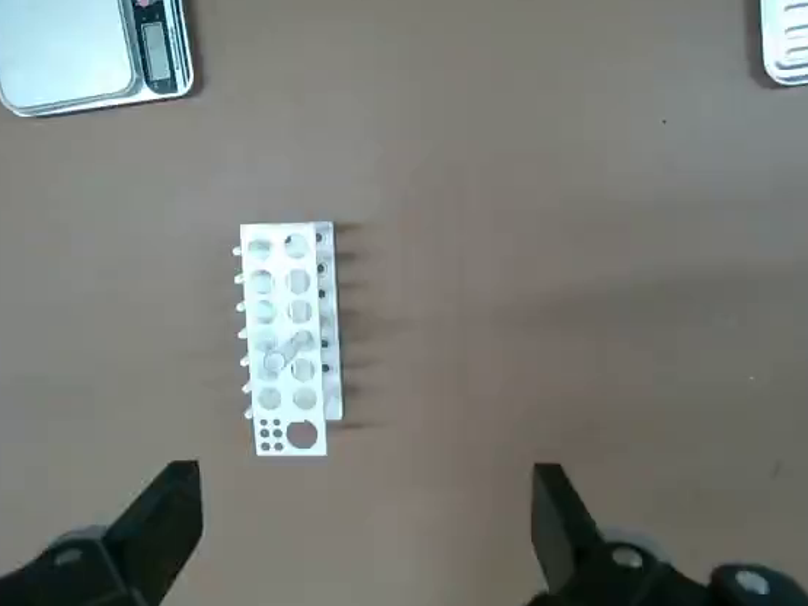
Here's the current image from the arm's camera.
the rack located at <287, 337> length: 22.5 centimetres
